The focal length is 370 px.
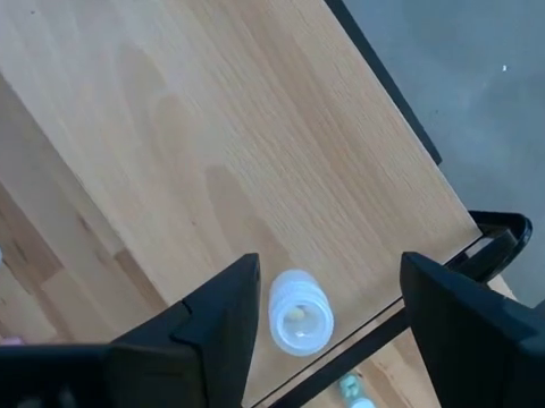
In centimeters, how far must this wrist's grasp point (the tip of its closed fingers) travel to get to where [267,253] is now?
13.4

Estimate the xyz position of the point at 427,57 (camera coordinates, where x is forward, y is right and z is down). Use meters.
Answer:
(1.196, 0.522, -0.495)

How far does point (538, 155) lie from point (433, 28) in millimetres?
573

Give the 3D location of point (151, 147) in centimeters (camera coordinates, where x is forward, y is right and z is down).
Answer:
(23.9, -7.6, -3.6)

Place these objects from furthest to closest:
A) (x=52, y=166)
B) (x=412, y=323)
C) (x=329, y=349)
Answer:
1. (x=52, y=166)
2. (x=329, y=349)
3. (x=412, y=323)

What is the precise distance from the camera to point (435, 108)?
47.02 inches

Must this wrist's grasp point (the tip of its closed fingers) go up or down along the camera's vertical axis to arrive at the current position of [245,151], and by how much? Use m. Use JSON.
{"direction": "up", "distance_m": 0.053}

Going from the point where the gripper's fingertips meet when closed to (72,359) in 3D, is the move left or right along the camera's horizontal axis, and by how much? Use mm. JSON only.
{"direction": "left", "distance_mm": 38}

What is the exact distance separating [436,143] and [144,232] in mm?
1167

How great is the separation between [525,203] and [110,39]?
1.38 meters

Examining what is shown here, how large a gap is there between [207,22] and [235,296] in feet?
0.71

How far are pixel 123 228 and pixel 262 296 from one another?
3.85 inches

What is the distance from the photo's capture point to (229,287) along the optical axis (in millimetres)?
81

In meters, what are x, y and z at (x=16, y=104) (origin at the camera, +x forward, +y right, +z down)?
(0.385, -0.254, -0.099)

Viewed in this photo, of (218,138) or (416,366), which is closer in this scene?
(218,138)

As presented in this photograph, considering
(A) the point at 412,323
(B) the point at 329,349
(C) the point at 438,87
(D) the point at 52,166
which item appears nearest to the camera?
(A) the point at 412,323

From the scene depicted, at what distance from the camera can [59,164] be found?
0.39 meters

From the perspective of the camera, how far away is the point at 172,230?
9.39 inches

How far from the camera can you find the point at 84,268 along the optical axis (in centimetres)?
38.5

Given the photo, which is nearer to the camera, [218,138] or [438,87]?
[218,138]

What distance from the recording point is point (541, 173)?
120.3 centimetres

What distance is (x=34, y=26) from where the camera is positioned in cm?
23.9

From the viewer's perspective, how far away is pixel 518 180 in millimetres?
1202

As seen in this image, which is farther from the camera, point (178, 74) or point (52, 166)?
point (52, 166)

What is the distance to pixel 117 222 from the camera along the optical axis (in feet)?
0.78

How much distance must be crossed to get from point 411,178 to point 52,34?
246mm

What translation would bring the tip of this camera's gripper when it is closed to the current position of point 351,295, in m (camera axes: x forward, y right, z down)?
(0.131, 0.033, 0.041)
